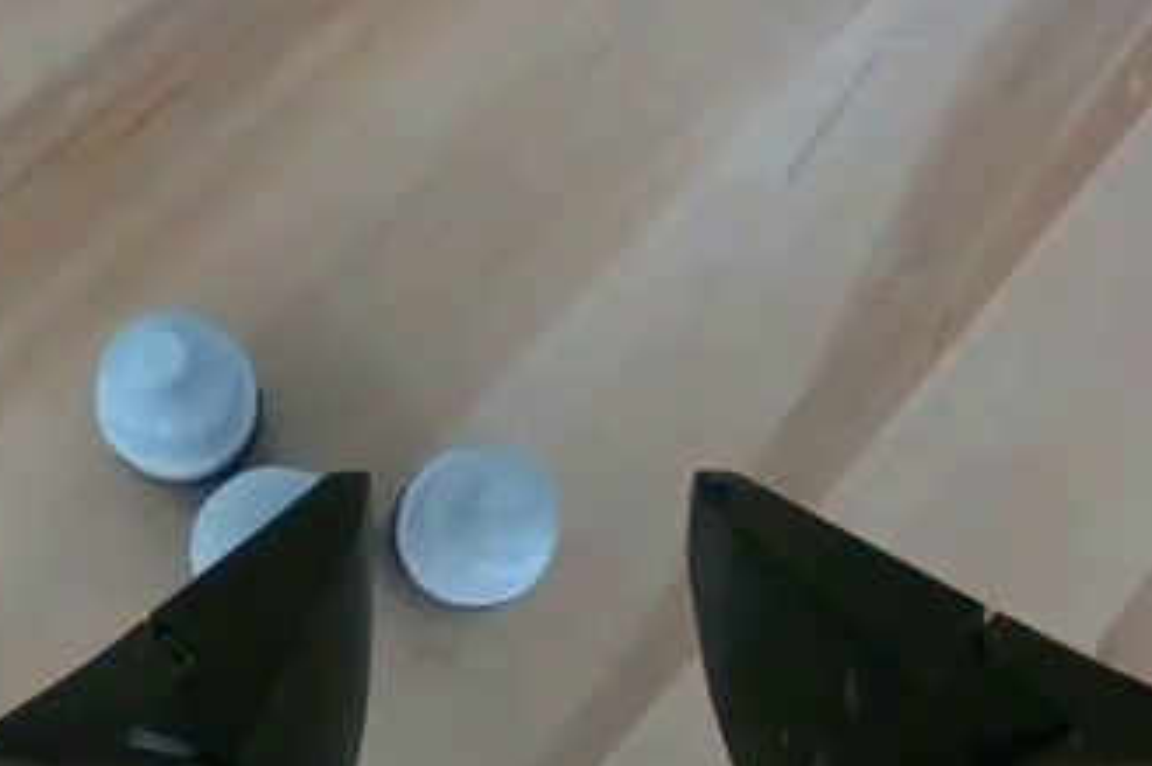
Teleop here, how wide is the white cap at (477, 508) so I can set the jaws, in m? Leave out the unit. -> 0.018
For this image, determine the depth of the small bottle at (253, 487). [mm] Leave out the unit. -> 124
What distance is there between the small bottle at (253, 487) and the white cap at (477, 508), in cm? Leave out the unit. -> 2.5
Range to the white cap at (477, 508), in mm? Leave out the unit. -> 120
